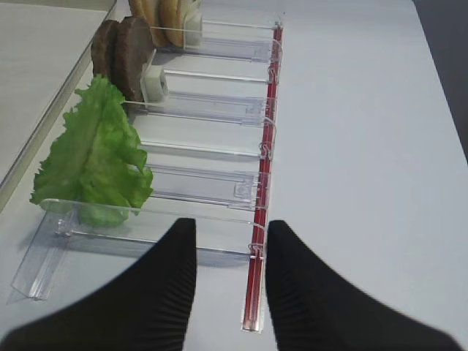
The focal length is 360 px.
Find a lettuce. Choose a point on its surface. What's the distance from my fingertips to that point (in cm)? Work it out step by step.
Where the fingertips would meet: pixel (234, 237), depth ≈ 12.2 cm
Lettuce: pixel (95, 162), depth ≈ 28.5 cm
Forward = object depth − fingertip depth = 28.5 − 12.2 = 16.3 cm
Right of the fingertips ≈ -11.1 cm
Down from the fingertips ≈ -2.7 cm
Total distance = √(forward² + right² + down²) = √(16.3² + (-11.1)² + (-2.7)²) = 19.9 cm
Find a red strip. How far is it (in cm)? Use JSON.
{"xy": [256, 270], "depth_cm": 29.4}
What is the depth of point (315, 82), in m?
0.433
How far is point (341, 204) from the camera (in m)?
0.332
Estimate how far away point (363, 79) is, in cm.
43.7
